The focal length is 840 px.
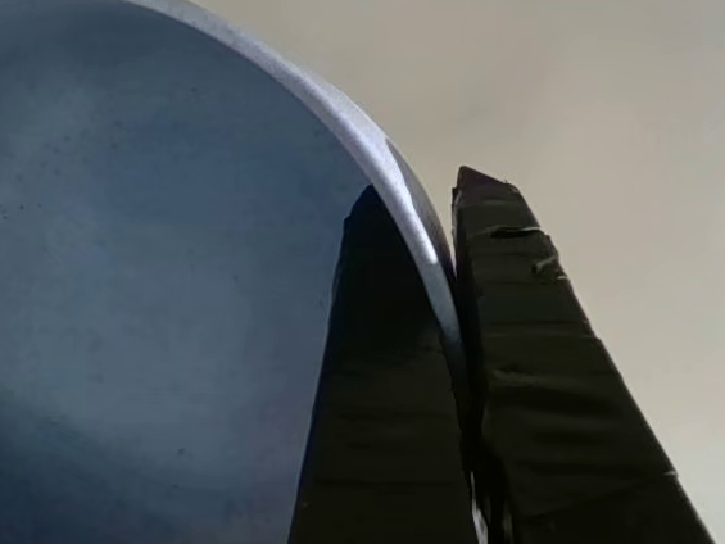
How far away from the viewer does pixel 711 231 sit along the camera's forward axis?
250 mm

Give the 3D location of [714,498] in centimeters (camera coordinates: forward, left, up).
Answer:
(28.6, -12.0, -7.8)

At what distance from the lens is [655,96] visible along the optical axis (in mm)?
240

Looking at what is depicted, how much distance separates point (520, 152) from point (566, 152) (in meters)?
0.014

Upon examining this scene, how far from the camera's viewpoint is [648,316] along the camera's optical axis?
0.877ft

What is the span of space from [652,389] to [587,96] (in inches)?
3.98

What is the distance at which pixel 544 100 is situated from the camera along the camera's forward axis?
249 mm

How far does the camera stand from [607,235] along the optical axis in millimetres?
261

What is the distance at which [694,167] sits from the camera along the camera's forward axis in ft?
0.802

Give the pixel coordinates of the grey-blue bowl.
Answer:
(41, 325)

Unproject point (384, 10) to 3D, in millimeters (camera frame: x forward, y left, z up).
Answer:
(252, -6, 80)

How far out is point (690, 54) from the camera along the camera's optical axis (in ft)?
0.761

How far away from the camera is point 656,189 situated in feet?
0.821
